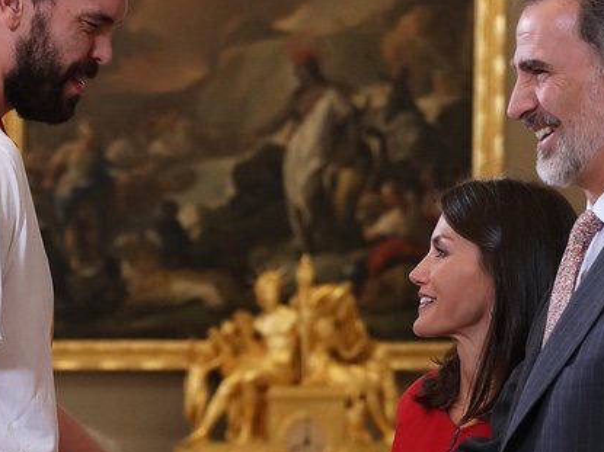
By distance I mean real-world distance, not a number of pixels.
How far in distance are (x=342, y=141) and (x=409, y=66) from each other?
0.63 m

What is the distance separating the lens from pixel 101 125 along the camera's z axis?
337 inches

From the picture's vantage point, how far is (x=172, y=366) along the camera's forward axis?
8528 mm

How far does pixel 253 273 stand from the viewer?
873 centimetres

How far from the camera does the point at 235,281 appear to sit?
28.6ft

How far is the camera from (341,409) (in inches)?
319

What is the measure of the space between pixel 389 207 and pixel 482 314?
501 centimetres

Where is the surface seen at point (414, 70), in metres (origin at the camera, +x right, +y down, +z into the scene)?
(0.67, -0.94, 8.93)

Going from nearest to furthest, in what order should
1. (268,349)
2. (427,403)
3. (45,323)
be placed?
(45,323) → (427,403) → (268,349)

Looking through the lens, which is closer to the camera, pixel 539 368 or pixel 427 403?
pixel 539 368

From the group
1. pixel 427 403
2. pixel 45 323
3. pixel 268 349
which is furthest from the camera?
pixel 268 349

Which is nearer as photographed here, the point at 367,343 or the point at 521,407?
the point at 521,407

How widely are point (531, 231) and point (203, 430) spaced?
4.53 metres

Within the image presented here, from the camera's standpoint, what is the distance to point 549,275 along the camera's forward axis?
371 cm

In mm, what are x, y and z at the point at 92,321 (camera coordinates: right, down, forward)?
(-1218, 559, 8541)

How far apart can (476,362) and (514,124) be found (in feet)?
17.7

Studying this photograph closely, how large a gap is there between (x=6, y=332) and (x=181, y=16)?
6.33 m

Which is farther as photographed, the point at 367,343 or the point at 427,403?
the point at 367,343

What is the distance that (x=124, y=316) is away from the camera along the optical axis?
857cm

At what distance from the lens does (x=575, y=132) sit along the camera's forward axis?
3.01m

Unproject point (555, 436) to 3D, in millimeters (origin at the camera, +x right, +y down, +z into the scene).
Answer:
(471, 393, 2780)

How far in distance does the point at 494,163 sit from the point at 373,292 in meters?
1.07

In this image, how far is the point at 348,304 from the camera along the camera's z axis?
8.33 meters
